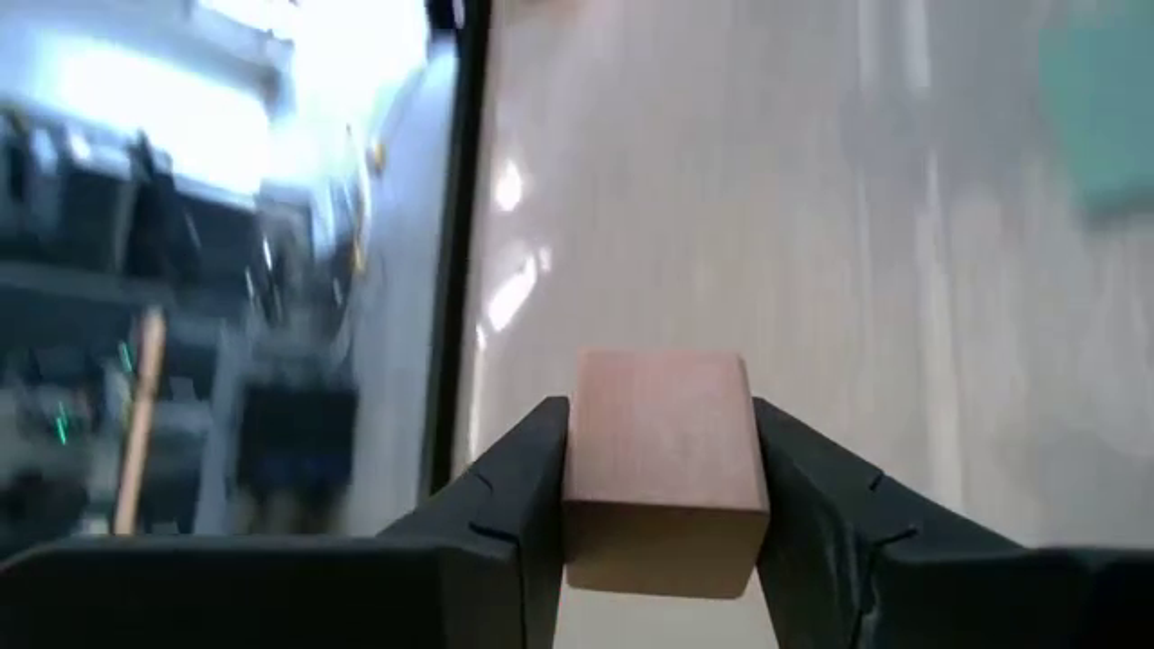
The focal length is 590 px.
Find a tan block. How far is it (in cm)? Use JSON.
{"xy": [668, 503], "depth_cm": 7.7}
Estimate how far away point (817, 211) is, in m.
0.249
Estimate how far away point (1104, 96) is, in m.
0.170
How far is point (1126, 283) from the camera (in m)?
0.171
